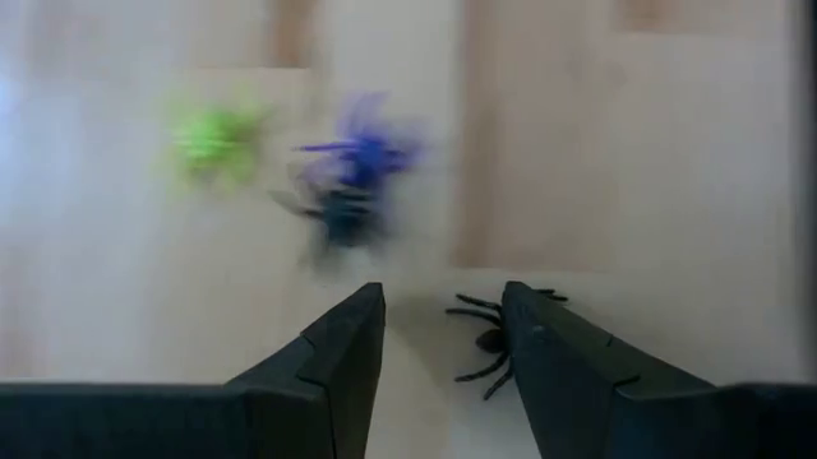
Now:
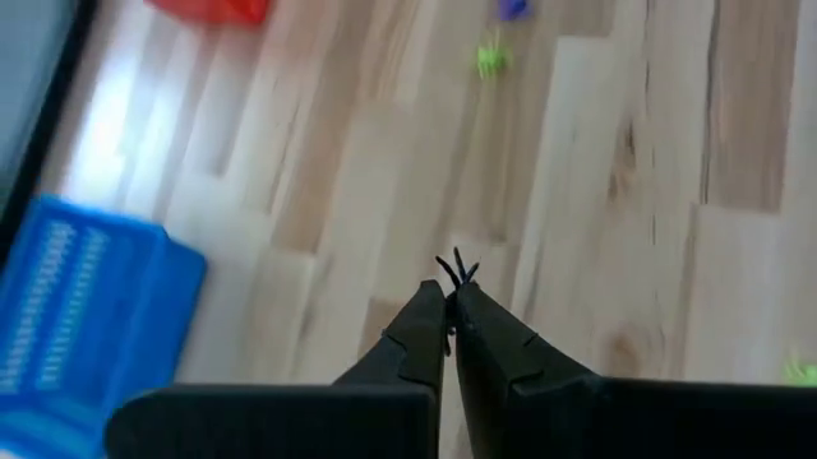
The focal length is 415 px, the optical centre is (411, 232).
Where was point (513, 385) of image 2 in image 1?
on the gripper
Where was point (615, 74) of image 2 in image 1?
out of view
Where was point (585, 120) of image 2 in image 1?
out of view
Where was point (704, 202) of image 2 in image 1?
out of view
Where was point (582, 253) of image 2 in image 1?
out of view
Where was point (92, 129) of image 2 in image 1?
out of view
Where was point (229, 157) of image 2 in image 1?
out of view
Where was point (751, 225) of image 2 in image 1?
out of view
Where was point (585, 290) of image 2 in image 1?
out of view
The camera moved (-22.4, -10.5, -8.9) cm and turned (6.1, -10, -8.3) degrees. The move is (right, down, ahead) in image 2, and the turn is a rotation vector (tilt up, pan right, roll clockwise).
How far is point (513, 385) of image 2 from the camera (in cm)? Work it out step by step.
Match in image 1: it moves with the camera, so can't triangulate
Depth by eye ≈ 5.9 cm
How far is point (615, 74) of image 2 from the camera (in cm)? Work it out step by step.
Match in image 1: out of view, so can't triangulate
Depth by eye ≈ 25.9 cm
